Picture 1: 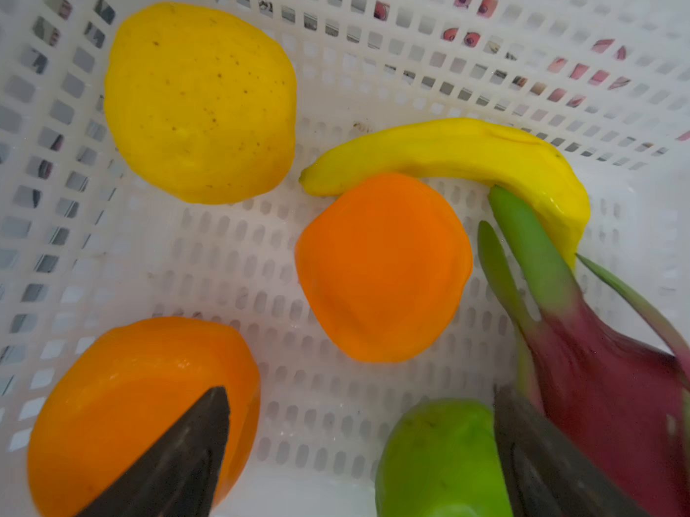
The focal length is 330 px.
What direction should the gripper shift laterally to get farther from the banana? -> left
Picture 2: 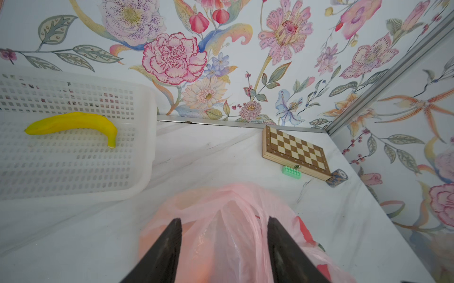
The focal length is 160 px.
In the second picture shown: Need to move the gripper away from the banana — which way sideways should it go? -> right
